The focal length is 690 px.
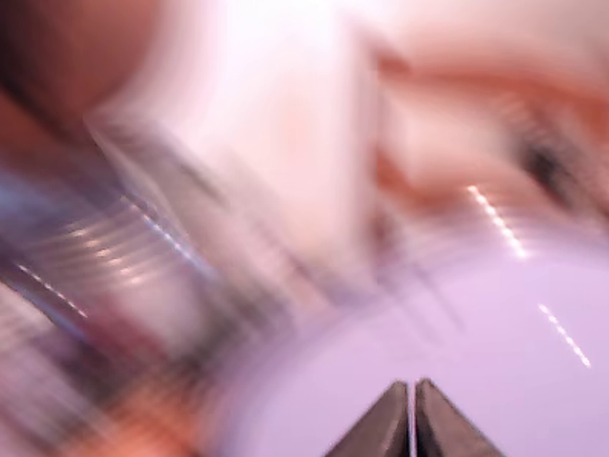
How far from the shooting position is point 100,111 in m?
0.419

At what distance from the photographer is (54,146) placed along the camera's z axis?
1.396 feet

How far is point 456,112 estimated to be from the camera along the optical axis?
2.468ft

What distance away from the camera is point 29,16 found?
1.291 feet

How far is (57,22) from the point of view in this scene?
0.395m

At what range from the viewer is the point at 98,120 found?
0.422m

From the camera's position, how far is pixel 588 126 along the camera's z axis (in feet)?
2.120
